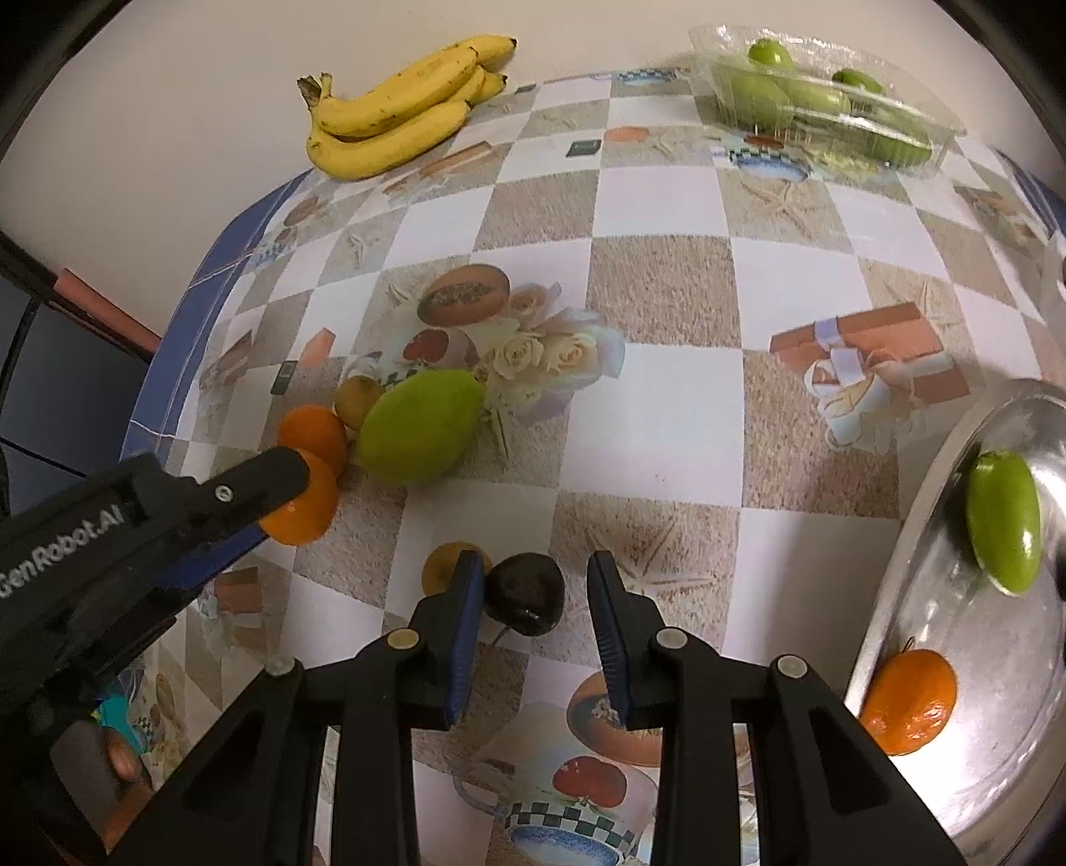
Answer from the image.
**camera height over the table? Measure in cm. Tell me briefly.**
The camera is at 14.2 cm.

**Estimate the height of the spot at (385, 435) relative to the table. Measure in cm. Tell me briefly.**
Its height is 3.2 cm.

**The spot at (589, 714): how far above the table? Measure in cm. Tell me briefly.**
It's 0.0 cm up.

